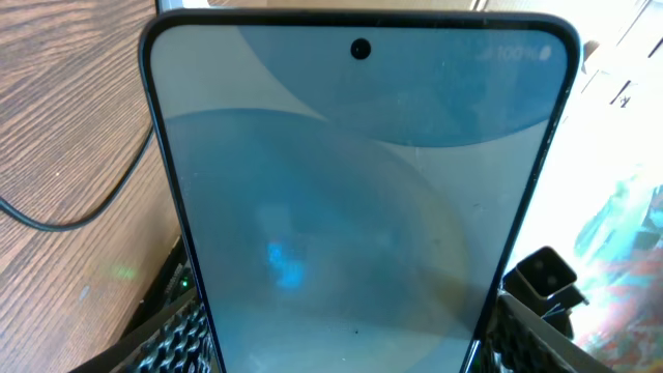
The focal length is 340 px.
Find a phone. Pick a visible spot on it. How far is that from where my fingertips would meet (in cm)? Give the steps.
Where the fingertips would meet: pixel (329, 306), depth ≈ 9.5 cm
Phone: pixel (355, 124), depth ≈ 6.4 cm
Forward = object depth - fingertip depth = 6.4 - 9.5 = -3.1 cm
Right of the fingertips ≈ 0.5 cm
Down from the fingertips ≈ -4.5 cm
Total distance = sqrt(forward^2 + right^2 + down^2) = sqrt((-3.1)^2 + 0.5^2 + (-4.5)^2) = 5.5 cm
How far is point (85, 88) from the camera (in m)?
0.248
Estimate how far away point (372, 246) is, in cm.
7.7
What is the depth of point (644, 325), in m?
1.438
